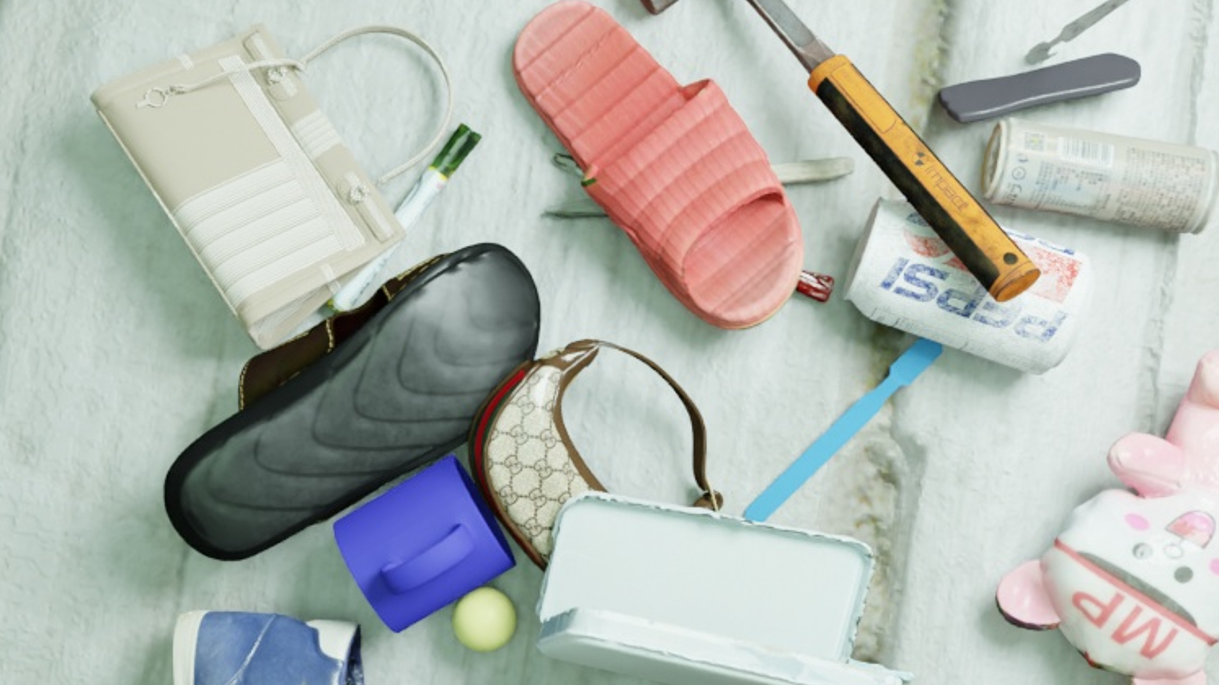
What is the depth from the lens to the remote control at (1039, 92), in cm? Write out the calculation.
Edge pixels: (941, 108), (1140, 66)
Real span across the view: about 12.7 cm
Span in pixels = sqrt((1140 - 941)^2 + (108 - 66)^2) = 203 px
Focal length: about 1500 px
Depth = focal length * real span / span in pixels = 1500 * 12.7 / 203 = 93.8 cm
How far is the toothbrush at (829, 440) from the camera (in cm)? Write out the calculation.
Edge pixels: (747, 520), (934, 342)
Real span across the view: about 16.5 cm
Span in pixels = sqrt((934 - 747)^2 + (520 - 342)^2) = 258 px
Depth = focal length * real span / span in pixels = 1500 * 16.5 / 258 = 95.9 cm
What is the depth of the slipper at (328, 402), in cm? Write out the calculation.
Edge pixels: (165, 508), (539, 300)
Real span across the view: about 26.5 cm
Span in pixels = sqrt((539 - 165)^2 + (508 - 300)^2) = 428 px
Depth = focal length * real span / span in pixels = 1500 * 26.5 / 428 = 92.9 cm
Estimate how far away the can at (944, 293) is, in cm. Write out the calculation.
Edge pixels: (859, 246), (1081, 318)
Real span across the view: about 14.3 cm
Span in pixels = sqrt((1081 - 859)^2 + (318 - 246)^2) = 233 px
Depth = focal length * real span / span in pixels = 1500 * 14.3 / 233 = 92.1 cm
